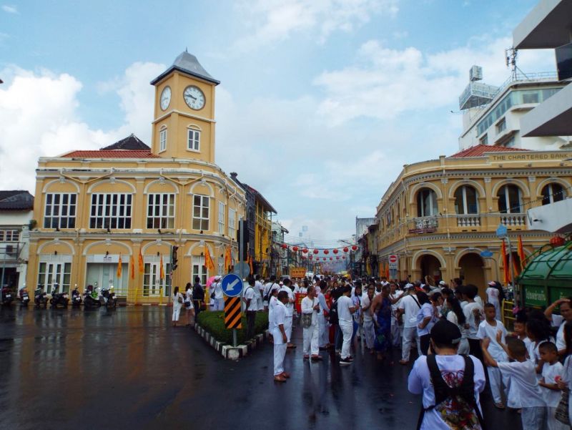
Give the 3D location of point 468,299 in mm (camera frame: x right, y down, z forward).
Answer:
(3305, 1526, 7328)

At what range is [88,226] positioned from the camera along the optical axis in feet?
94.4

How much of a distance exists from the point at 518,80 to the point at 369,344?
1799 inches

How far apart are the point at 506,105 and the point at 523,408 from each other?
49.5m

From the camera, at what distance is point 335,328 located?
1102 cm

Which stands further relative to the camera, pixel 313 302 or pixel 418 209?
pixel 418 209

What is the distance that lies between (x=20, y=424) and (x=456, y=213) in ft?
71.2

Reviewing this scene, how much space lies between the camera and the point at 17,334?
1416 centimetres

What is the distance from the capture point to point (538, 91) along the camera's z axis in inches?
1758

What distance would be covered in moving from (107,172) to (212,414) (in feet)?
85.9

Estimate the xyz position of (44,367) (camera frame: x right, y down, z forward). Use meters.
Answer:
(-5.48, 3.46, 9.20)

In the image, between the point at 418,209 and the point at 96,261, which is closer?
the point at 418,209

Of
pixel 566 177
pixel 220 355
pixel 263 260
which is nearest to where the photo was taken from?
pixel 220 355

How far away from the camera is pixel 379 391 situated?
23.7ft

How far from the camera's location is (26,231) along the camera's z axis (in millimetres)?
29516

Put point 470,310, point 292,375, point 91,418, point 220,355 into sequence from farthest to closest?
point 220,355 > point 292,375 > point 470,310 > point 91,418

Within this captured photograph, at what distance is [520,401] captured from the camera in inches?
200

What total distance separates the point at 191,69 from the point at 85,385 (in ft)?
93.9

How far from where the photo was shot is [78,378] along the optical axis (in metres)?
8.22

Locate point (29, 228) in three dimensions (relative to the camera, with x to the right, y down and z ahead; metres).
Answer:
(-18.23, 0.97, 28.81)

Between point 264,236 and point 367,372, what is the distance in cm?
4514

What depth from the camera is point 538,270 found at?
10.0 m

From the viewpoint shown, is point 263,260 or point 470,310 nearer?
point 470,310
